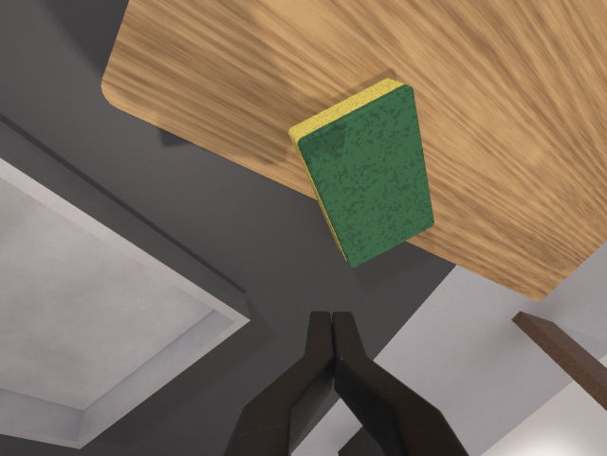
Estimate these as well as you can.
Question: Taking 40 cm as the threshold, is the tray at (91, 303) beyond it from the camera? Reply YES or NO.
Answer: NO

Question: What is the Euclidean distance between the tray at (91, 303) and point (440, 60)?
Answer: about 26.3 cm

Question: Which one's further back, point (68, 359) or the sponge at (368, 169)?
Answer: point (68, 359)

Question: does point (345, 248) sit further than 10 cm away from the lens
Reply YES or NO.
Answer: YES

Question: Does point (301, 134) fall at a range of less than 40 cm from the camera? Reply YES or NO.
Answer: YES

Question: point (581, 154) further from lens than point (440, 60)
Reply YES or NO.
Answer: YES

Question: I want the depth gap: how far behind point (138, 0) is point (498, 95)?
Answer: about 8.1 cm

